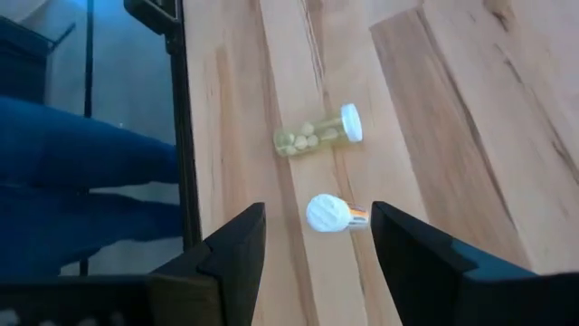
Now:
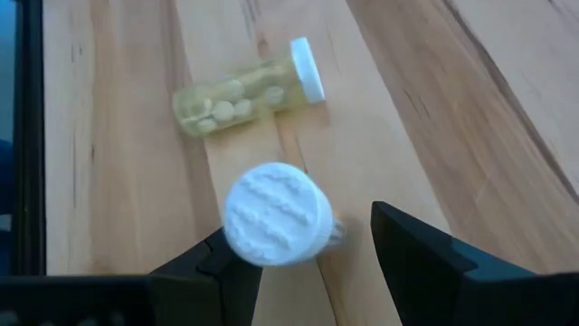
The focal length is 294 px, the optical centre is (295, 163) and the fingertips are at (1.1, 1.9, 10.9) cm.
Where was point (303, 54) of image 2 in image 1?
[348, 117]
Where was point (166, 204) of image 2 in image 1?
[266, 193]
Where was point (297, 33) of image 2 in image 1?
[348, 91]
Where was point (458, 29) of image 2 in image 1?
[455, 98]
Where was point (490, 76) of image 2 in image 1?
[470, 131]
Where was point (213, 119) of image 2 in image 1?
[295, 147]
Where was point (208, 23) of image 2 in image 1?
[292, 79]
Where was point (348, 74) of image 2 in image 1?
[378, 122]
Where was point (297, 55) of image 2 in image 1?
[345, 118]
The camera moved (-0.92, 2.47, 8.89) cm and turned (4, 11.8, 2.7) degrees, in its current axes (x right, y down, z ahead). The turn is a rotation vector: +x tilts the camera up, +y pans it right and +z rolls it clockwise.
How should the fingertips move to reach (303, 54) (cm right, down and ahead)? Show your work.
Same point in image 1: (348, 117)
Lens distortion: small
Without the rotation = (348, 117) rotated by (-4, -11.8, -2.7) degrees = (285, 137)
Parallax in y = 137 - 54 = 83 px
Pixels from centre = 137 - 163 = -26 px
Depth = (focal length * move down - pixels from centre * move ahead) / parallax = (294 * 2.47 - (-26) * 8.89) / 83 = (726.18 - (-231.14)) / 83 = 957.32 / 83 = 11.5 cm
Right of the camera = (x - centre x) * depth / focal length = (303 - 295) * 11.5 / 294 = 0.3 cm
Down from the camera = (y - centre y) * depth / focal length = (54 - 163) * 11.5 / 294 = -4.3 cm
From the fingertips = (right, down, depth) - fingertips = (0.3, -4.3, 11.5) - (1.1, 1.9, 10.9) = (-0.8, -6.2, 0.6) cm
Between the fingers? no
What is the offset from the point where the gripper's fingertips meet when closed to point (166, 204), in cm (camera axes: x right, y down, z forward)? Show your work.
Same point in image 1: (266, 193)
Lens distortion: small
Without the rotation = (266, 193) rotated by (-4, -11.8, -2.7) degrees = (204, 219)
Parallax in x = 204 - 166 = 38 px
Pixels from centre = 204 - 295 = -91 px
Depth = (focal length * move right - pixels from centre * move ahead) / parallax = (294 * (-0.92) - (-91) * 8.89) / 38 = (-270.48 - (-808.99)) / 38 = 538.51 / 38 = 14.2 cm
Right of the camera = (x - centre x) * depth / focal length = (166 - 295) * 14.2 / 294 = -6.2 cm
Down from the camera = (y - centre y) * depth / focal length = (204 - 163) * 14.2 / 294 = 2.0 cm
From the fingertips = (right, down, depth) - fingertips = (-6.2, 2.0, 14.2) - (1.1, 1.9, 10.9) = (-7.3, 0.1, 3.3) cm
Between the fingers? no
